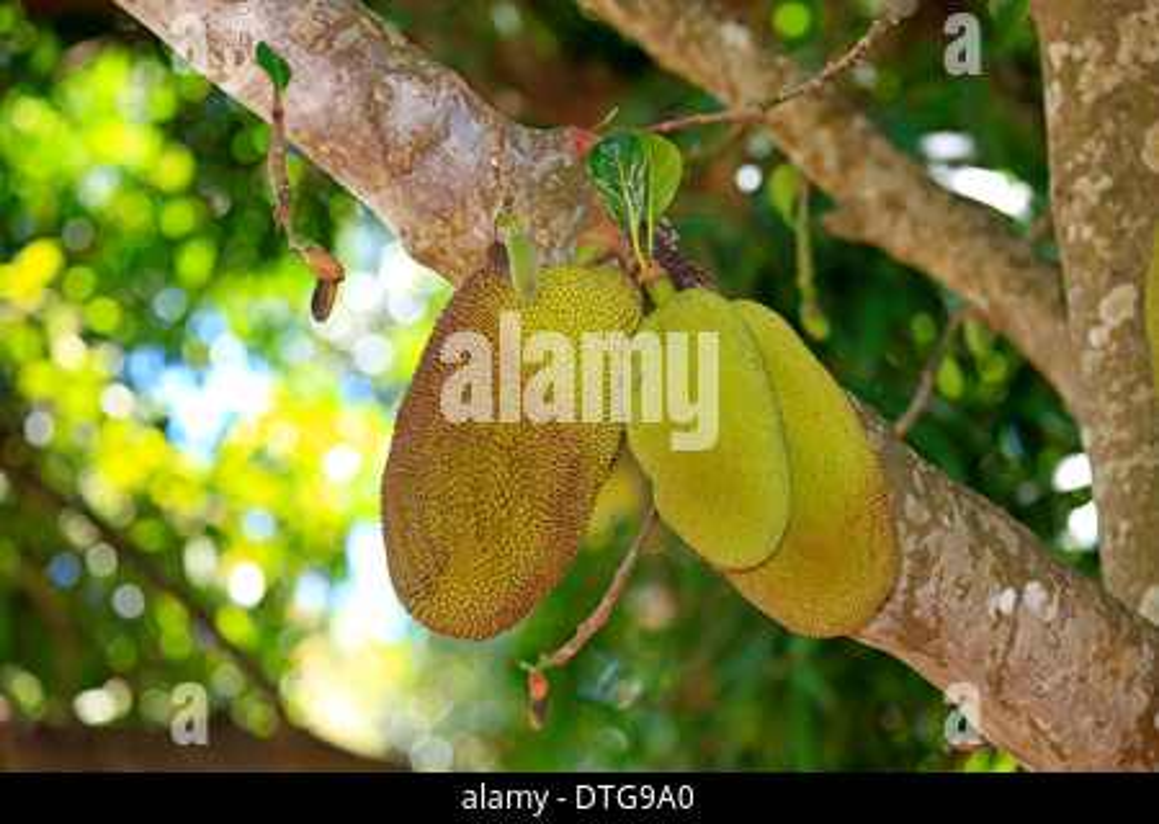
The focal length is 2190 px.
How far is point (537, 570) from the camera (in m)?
1.883
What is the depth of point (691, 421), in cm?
187.1
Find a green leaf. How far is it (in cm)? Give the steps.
Position in the image: (634, 178)
Endpoints: (629, 130), (642, 263)
Size in pixels = sqrt((642 - 629)^2 + (263 - 130)^2) = 134 px
True size ≈ 12.3 cm
Depth = focal length * true size / size in pixels = 2190 * 12.3 / 134 = 201.0 cm
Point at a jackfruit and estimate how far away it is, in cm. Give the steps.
Position in the image: (500, 449)
Endpoints: (441, 632), (560, 266)
Size in pixels = sqrt((560 - 441)^2 + (632 - 266)^2) = 385 px
True size ≈ 32.9 cm
Depth = focal length * true size / size in pixels = 2190 * 32.9 / 385 = 187.1 cm
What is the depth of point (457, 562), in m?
1.864
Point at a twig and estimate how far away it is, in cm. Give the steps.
Position in the image: (784, 96)
Endpoints: (655, 132), (897, 21)
Size in pixels = sqrt((897 - 655)^2 + (132 - 21)^2) = 266 px
True size ≈ 25.0 cm
Depth = focal length * true size / size in pixels = 2190 * 25.0 / 266 = 205.8 cm
